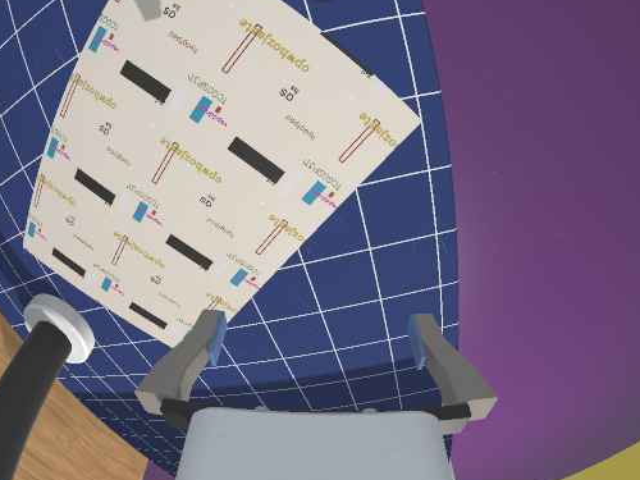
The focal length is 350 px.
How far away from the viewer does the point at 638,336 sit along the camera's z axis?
1348 millimetres

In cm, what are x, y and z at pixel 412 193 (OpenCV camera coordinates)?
(6.3, -3.1, 22.7)

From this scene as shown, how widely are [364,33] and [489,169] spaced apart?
0.869 m

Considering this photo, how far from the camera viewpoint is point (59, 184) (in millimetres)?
218

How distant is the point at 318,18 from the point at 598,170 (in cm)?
118.1

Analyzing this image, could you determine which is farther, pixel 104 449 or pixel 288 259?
pixel 104 449

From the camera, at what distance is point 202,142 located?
0.208m

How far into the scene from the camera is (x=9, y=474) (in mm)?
147

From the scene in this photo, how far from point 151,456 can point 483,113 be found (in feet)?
3.571

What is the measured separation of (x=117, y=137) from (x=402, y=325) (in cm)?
27.2

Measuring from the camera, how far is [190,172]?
0.218 meters

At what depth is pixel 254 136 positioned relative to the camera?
0.679ft

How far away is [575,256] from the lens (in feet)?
3.479

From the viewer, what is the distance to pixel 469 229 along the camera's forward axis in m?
1.008

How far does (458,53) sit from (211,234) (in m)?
0.811

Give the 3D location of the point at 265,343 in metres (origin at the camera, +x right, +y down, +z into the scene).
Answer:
(-0.050, 0.094, 0.303)

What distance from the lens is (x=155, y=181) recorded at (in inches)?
8.69

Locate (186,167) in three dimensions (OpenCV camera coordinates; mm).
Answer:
(-89, -49, 216)

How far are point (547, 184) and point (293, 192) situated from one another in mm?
1020
